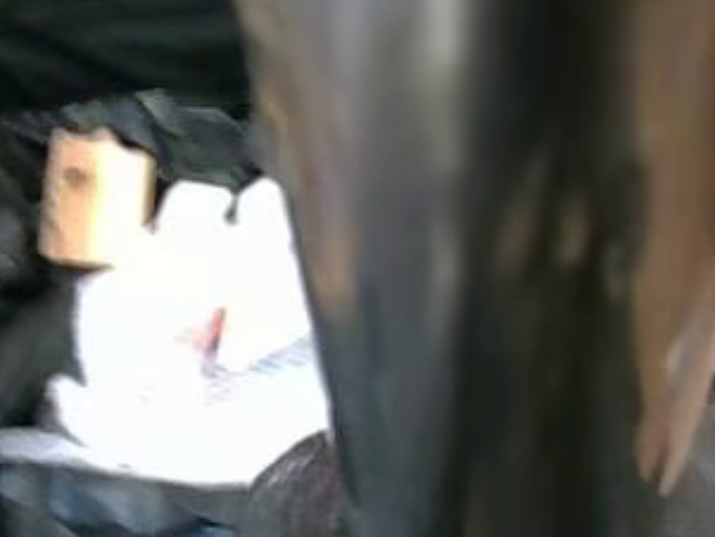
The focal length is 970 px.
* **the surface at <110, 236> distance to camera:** 70.8 centimeters
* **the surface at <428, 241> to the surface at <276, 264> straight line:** 56.8 centimeters
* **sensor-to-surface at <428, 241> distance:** 5.5 centimeters
